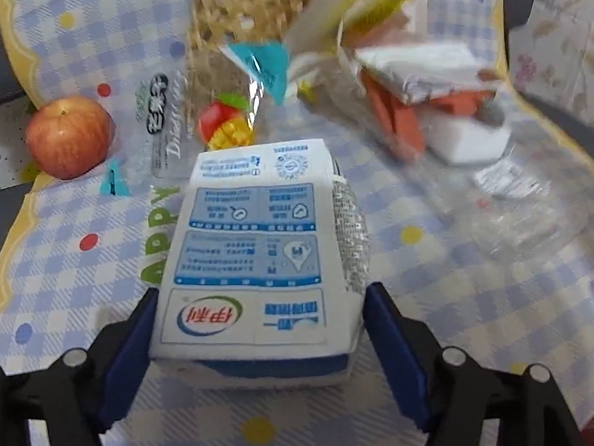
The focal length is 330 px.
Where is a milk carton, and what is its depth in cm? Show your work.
Location: (258, 260)
Edges: (166, 264), (369, 264)
Apparent size = 369 - 166 = 203 px
True size: about 7.8 cm
Distance = focal length * true size / apparent size = 330 * 7.8 / 203 = 12.7 cm
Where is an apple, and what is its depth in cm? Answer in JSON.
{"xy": [68, 135], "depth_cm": 23.3}
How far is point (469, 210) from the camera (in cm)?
18.0
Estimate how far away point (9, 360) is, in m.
0.136
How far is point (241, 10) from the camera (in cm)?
17.4
